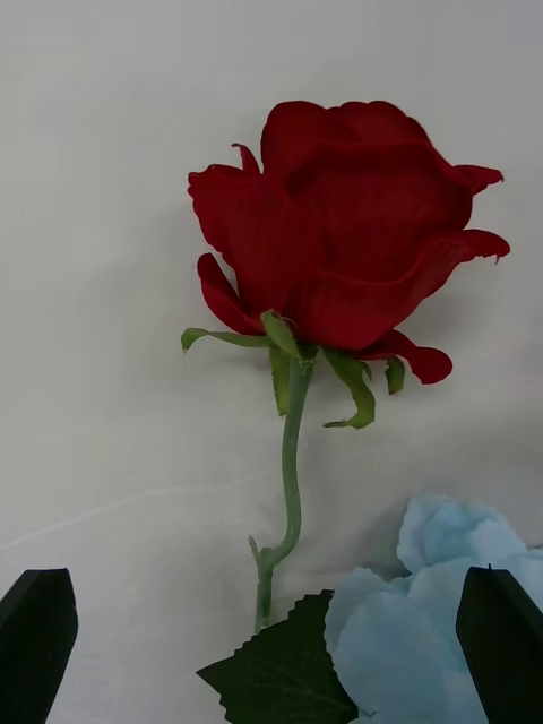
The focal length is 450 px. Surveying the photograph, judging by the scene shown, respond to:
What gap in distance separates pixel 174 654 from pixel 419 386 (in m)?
0.15

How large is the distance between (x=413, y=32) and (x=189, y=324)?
0.14 m

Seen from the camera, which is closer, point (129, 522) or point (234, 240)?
point (234, 240)

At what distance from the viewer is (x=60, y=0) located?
15.9 cm

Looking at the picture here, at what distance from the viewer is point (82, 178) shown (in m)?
0.17

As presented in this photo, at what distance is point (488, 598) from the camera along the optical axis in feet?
0.31

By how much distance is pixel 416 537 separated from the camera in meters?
0.18

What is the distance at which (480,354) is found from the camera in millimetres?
174

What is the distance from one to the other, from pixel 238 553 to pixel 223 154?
15.6cm

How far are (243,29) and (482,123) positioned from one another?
96mm

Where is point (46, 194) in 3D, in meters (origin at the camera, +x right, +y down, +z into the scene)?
(-0.083, -0.063, 0.165)

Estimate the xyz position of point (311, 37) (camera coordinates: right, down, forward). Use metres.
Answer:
(0.016, -0.121, 0.163)

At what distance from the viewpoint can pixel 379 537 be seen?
0.18 m

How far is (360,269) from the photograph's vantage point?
0.12 metres

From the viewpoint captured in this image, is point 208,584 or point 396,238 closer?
point 396,238

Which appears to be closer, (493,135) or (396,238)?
(396,238)

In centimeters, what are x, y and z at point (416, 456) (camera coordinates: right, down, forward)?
(5.9, 3.8, 17.7)

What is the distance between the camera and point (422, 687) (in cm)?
13.4

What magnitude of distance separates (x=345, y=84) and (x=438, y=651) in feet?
0.65

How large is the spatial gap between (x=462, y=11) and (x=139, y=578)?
0.25 m

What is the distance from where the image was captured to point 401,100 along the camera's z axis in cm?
16.6
